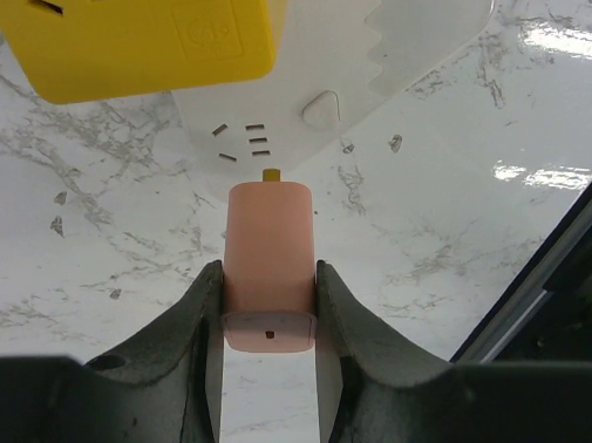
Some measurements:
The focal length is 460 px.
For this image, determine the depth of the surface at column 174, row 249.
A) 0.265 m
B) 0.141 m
A
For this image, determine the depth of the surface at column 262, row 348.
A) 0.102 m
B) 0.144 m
B
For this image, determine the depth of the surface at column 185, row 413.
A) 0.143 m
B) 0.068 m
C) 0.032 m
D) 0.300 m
B
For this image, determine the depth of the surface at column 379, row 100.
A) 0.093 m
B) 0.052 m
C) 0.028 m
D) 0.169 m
D
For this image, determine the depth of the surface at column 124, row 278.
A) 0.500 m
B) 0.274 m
B
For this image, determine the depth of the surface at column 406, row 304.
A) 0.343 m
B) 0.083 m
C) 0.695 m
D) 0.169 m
A
